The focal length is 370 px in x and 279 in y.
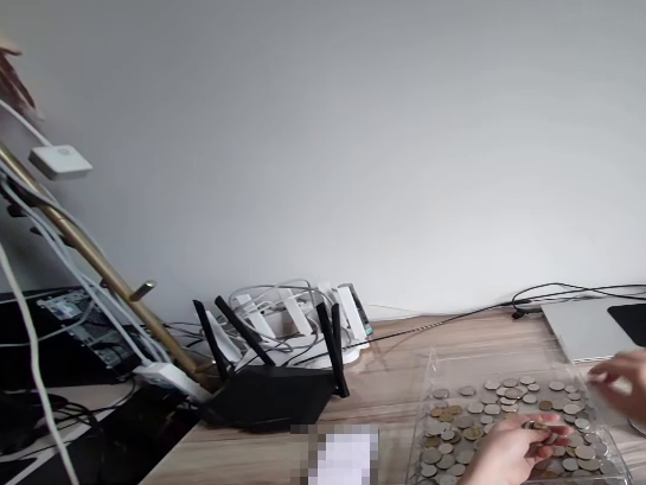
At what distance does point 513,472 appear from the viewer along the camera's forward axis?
27.4cm

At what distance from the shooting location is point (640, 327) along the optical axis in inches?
19.40

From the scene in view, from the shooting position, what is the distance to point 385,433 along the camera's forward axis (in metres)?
0.471

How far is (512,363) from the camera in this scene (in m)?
0.537

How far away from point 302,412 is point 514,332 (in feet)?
1.402

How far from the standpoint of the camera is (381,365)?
29.93 inches

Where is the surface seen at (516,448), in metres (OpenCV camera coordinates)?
(0.174, 0.269, 0.286)

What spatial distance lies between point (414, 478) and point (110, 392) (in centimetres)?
84.6

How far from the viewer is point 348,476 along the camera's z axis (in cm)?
39.9

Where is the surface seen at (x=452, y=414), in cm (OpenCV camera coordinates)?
(16.6, 32.4, 45.9)

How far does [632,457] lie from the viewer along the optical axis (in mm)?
278

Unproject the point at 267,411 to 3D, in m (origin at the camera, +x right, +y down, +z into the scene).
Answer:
(-0.090, 0.344, 0.592)

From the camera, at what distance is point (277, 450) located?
524 millimetres

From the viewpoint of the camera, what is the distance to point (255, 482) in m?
0.472
